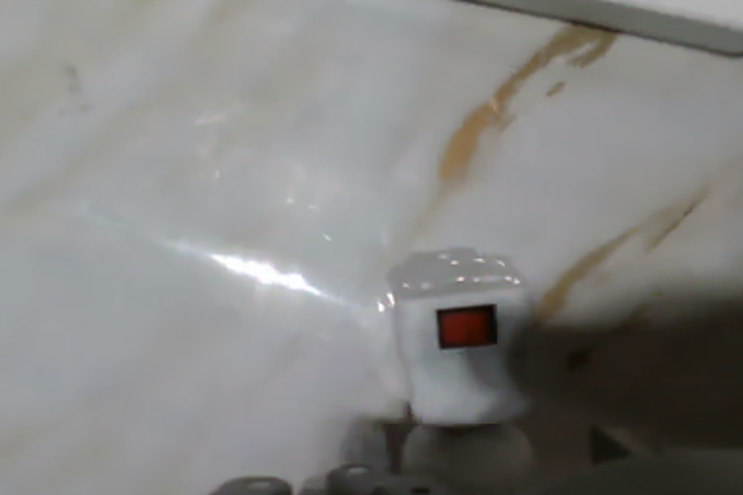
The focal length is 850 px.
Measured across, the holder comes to 4 centimeters.
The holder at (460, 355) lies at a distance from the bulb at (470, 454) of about 4 centimeters.
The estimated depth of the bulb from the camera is 28 centimeters.
